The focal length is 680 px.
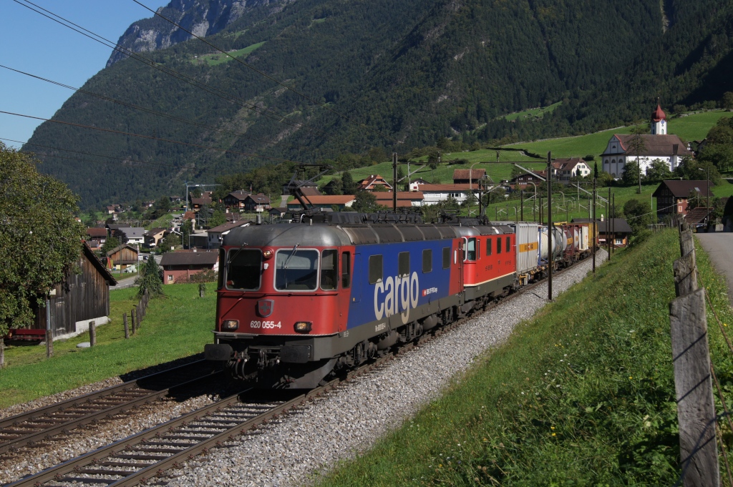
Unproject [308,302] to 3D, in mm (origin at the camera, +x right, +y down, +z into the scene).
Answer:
(-1135, 1170, 13414)

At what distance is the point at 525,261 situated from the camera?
35500 millimetres

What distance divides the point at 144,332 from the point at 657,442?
82.8ft

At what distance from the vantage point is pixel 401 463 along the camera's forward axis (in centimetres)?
912

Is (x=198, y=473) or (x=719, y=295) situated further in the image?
(x=719, y=295)

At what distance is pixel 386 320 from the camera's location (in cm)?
1639

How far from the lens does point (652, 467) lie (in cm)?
548

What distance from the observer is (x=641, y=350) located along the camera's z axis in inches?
338

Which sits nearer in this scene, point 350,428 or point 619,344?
point 619,344

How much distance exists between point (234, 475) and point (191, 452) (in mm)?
1145

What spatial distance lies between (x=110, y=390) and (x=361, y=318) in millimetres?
5606

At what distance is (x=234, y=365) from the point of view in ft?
45.0

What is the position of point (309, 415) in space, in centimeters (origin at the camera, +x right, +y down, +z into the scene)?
(-103, 312, 1233)

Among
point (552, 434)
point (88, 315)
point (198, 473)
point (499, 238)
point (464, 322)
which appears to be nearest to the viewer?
point (552, 434)

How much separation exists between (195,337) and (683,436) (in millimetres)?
20905

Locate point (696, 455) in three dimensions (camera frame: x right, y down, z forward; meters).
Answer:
(2.12, 1.36, 4.37)

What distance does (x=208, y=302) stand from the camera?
40719mm

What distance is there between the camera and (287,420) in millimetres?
12172

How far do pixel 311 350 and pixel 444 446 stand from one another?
484 centimetres

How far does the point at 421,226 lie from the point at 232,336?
7.92m

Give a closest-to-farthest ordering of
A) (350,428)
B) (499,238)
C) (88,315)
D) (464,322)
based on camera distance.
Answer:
(350,428) < (464,322) < (499,238) < (88,315)

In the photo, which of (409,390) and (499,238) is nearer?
(409,390)

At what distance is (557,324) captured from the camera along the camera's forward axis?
1850 cm
